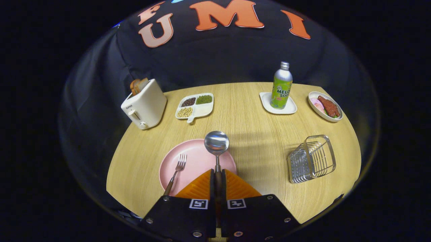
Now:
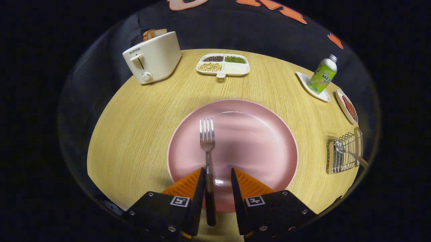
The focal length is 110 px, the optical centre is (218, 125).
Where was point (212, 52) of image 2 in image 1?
[188, 94]
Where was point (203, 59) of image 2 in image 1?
[181, 105]
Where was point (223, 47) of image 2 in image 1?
[199, 84]
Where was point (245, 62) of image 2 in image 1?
[212, 100]
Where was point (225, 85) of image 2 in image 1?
[195, 127]
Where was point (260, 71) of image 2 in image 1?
[224, 104]
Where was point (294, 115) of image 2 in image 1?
[247, 139]
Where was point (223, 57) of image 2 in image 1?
[195, 99]
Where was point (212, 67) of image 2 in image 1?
[186, 112]
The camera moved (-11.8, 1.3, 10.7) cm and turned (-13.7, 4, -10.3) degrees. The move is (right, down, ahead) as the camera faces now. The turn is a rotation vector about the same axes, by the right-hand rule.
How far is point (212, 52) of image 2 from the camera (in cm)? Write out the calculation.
In image 1: (188, 94)
Lens distortion: too large to triangulate
Depth by eye ≈ 38.8 cm
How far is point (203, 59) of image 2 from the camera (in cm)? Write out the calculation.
In image 1: (181, 105)
Lens distortion: too large to triangulate
Depth by eye ≈ 31.9 cm
